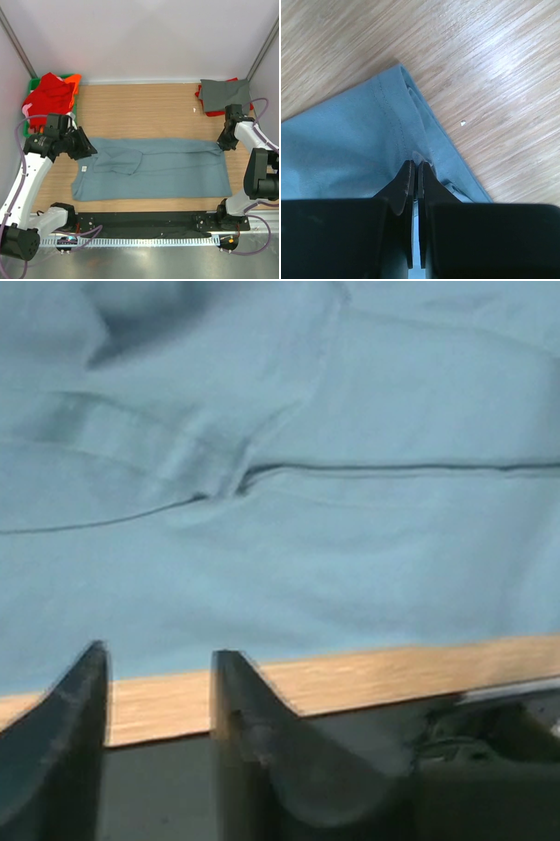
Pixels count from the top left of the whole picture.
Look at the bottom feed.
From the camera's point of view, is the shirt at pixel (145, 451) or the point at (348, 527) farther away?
point at (348, 527)
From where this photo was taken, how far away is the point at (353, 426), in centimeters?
41.2
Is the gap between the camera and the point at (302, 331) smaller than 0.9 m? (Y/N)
Y
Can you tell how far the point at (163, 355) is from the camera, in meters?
0.318
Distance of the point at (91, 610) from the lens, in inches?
14.0
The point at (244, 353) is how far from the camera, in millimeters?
341
